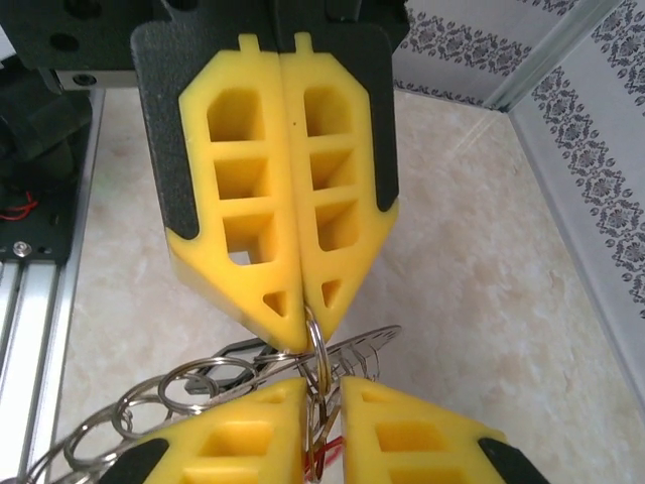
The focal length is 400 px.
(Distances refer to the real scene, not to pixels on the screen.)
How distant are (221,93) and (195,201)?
0.069ft

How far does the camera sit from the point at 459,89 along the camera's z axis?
32.08 inches

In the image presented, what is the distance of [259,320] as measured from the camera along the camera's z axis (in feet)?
0.278

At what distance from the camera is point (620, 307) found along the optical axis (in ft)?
2.025

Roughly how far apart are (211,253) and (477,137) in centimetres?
73.8

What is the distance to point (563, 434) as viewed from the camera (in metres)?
0.490

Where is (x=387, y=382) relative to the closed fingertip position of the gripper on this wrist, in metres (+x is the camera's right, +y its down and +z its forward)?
(0.071, 0.116, 0.347)

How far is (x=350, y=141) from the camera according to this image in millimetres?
87

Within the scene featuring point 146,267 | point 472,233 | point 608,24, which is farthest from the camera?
point 608,24

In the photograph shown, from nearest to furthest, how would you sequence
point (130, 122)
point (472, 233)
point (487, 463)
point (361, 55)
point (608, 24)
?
1. point (487, 463)
2. point (361, 55)
3. point (130, 122)
4. point (472, 233)
5. point (608, 24)

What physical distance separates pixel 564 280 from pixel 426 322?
0.287 metres

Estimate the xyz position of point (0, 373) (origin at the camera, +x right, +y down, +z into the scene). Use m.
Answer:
(-0.267, 0.106, 0.325)

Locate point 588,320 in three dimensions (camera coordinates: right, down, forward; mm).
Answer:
(406, 113, 600)

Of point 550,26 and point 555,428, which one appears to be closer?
point 555,428

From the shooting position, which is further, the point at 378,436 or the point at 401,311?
the point at 401,311

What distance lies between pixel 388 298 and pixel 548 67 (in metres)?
0.599

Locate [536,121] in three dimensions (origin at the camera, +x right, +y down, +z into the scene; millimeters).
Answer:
(424, -247, 779)

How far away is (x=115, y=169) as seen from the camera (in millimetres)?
442

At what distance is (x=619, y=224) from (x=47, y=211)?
787mm

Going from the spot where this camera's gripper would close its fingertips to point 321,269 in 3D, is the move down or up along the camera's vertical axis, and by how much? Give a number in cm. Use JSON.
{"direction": "up", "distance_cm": 3.0}

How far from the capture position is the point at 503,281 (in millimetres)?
574

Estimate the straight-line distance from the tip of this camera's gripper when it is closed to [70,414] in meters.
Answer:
0.333

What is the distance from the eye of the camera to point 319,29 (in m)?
0.082

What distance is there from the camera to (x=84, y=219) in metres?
0.407

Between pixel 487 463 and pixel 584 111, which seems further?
pixel 584 111

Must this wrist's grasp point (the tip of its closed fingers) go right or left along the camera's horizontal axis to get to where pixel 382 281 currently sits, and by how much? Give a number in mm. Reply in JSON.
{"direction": "right", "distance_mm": 74}
